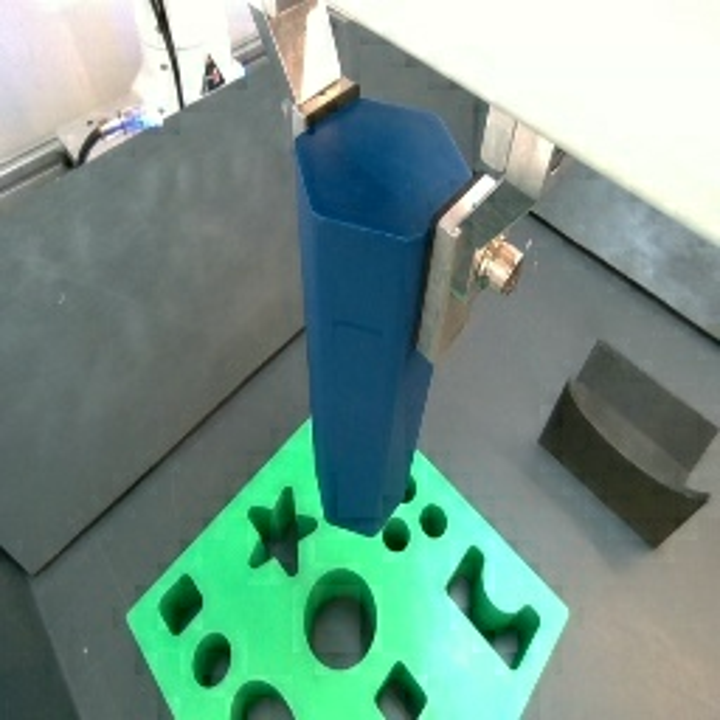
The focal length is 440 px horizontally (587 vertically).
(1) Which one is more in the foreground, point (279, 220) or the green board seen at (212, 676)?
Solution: The green board seen at (212, 676)
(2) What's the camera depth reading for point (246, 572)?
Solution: Around 12.9 inches
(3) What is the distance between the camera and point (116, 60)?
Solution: Around 30.3 inches
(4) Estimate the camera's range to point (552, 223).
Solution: Around 23.4 inches
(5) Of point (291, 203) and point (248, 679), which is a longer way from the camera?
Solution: Point (291, 203)
